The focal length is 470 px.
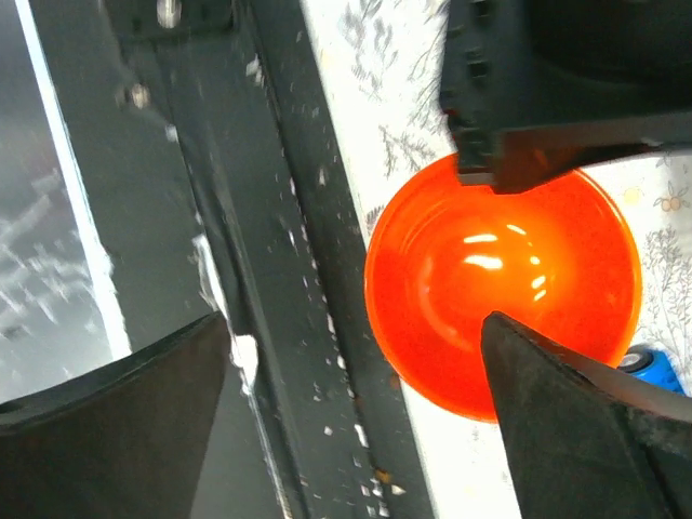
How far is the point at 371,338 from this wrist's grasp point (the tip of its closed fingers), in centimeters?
16.1

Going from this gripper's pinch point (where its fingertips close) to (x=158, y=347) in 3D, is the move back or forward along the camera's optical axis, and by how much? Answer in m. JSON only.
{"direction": "back", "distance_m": 0.037}

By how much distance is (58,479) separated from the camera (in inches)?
2.66

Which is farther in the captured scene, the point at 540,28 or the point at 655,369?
the point at 655,369

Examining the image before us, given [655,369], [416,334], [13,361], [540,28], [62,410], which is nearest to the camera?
[62,410]

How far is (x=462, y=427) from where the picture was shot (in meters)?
0.31

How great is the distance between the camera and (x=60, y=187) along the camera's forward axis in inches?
10.82

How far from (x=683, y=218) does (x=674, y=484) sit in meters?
0.35

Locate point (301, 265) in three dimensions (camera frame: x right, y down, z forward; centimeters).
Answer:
(-2.8, 0.4, 29.4)

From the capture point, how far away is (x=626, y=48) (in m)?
0.09

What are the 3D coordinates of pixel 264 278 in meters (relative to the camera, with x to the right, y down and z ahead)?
(-0.050, 0.012, 0.290)

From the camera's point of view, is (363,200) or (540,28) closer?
(540,28)

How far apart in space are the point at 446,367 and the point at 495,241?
2.46 inches

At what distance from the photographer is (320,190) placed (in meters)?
0.31

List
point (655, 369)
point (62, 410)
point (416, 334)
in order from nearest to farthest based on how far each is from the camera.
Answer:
point (62, 410)
point (416, 334)
point (655, 369)

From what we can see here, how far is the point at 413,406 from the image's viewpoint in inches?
11.90

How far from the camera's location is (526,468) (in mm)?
111

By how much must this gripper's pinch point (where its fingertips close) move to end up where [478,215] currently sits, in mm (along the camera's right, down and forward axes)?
(58, -40, 64)

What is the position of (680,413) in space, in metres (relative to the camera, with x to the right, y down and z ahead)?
(0.049, 0.023, 0.067)

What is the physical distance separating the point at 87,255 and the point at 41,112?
88mm

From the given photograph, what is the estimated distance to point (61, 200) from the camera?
10.80 inches

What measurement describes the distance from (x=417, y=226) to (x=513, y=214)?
0.04 metres

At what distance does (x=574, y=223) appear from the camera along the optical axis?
0.20 metres

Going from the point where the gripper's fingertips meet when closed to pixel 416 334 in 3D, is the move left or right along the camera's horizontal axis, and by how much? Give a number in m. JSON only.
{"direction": "right", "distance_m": 0.029}

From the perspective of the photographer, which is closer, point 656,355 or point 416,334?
point 416,334

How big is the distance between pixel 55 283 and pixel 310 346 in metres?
0.15

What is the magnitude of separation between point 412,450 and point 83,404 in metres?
0.26
